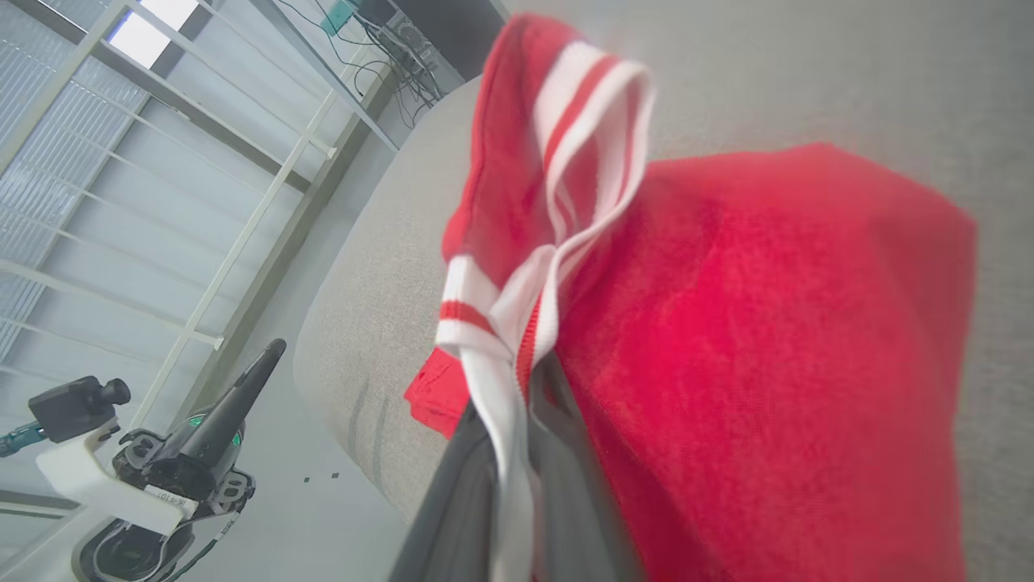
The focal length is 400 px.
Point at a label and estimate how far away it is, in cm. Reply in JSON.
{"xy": [166, 495], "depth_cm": 23.1}
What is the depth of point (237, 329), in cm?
166.9
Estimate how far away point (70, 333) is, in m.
1.446
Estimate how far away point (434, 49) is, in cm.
109.4
